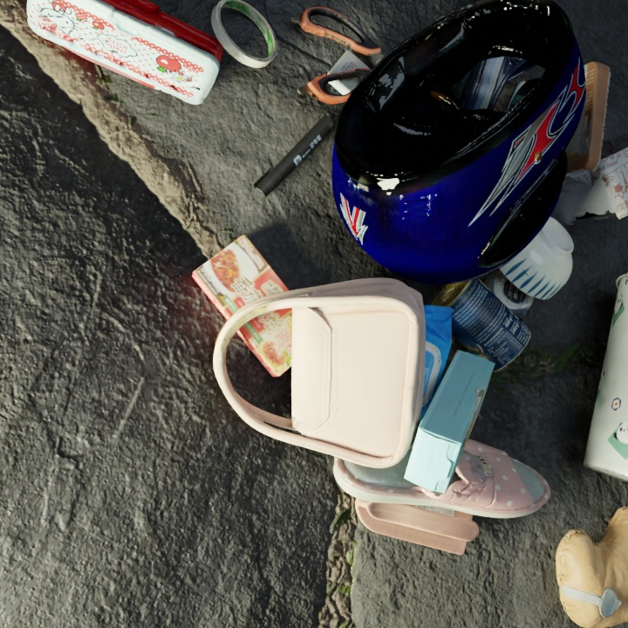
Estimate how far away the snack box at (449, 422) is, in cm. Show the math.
Opposite edges: (474, 354), (421, 488)
Real size across the view ≈ 16.3 cm
Apparent size = √((474 − 421)² + (488 − 354)²) = 144 px
Focal length ≈ 800 px
Distance from the camera = focal length × real size ÷ apparent size = 800 × 16.3 ÷ 144 = 90.6 cm
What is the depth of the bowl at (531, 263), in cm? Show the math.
Opposite edges: (515, 286), (568, 232)
Real size across the view ≈ 9.6 cm
Apparent size = √((568 − 515)² + (286 − 232)²) = 76 px
Distance from the camera = focal length × real size ÷ apparent size = 800 × 9.6 ÷ 76 = 101.1 cm
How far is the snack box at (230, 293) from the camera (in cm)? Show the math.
Opposite edges: (206, 261), (290, 367)
Real size across the view ≈ 15.6 cm
Apparent size = √((290 − 206)² + (367 − 261)²) = 135 px
Distance from the camera = focal length × real size ÷ apparent size = 800 × 15.6 ÷ 135 = 92.4 cm
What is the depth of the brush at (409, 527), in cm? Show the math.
Opposite edges: (354, 504), (477, 536)
Real size across the view ≈ 14.9 cm
Apparent size = √((477 − 354)² + (536 − 504)²) = 127 px
Distance from the camera = focal length × real size ÷ apparent size = 800 × 14.9 ÷ 127 = 93.9 cm
